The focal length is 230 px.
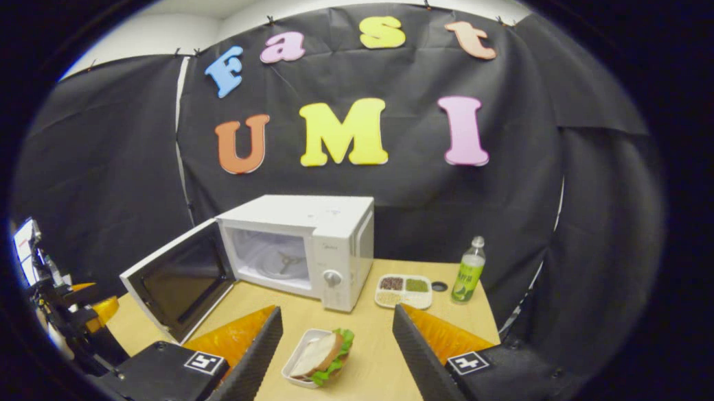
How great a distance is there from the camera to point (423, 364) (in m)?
0.072

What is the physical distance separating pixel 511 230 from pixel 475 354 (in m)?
0.886

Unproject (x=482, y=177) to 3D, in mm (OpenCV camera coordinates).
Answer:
(477, -111, 733)

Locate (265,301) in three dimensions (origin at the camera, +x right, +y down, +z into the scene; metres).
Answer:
(-0.259, 0.325, 0.529)

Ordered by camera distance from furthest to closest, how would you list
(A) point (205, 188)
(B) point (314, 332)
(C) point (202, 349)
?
(A) point (205, 188) → (B) point (314, 332) → (C) point (202, 349)

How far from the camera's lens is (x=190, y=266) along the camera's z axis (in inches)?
16.58

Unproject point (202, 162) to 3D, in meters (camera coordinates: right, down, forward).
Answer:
(-0.856, -0.275, 1.003)

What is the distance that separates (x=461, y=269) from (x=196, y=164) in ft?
4.498

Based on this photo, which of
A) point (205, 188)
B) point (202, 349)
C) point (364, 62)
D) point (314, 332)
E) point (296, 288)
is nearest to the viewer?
point (202, 349)

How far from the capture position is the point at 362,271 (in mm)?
591

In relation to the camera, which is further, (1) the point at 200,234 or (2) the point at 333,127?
(2) the point at 333,127

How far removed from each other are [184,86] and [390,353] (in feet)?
5.777

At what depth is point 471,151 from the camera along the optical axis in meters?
0.725

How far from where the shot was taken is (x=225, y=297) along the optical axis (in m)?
0.517

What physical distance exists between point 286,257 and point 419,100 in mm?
795

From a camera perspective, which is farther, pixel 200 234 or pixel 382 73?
pixel 382 73

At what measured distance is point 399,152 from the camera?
805 millimetres

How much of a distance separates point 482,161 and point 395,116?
1.246ft

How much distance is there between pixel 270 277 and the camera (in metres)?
0.585

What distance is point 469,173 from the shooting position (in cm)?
74.6

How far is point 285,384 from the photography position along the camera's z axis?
0.259 metres

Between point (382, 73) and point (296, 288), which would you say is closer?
point (296, 288)

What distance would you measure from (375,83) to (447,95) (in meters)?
0.283
